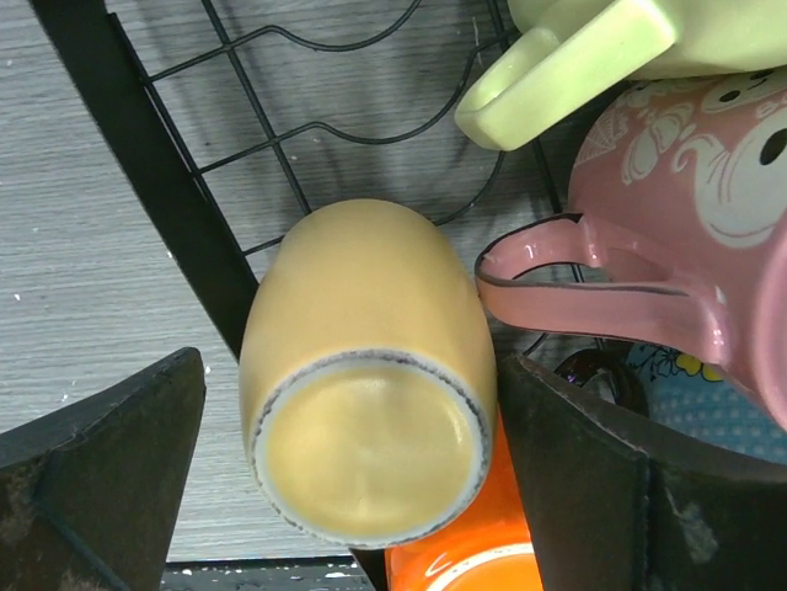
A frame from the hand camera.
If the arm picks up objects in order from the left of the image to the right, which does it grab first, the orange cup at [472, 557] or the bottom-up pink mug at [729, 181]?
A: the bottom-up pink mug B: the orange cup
B
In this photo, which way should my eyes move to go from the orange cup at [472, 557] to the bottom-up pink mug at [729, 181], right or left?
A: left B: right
B
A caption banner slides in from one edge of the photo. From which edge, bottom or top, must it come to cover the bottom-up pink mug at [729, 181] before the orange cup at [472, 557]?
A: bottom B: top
B
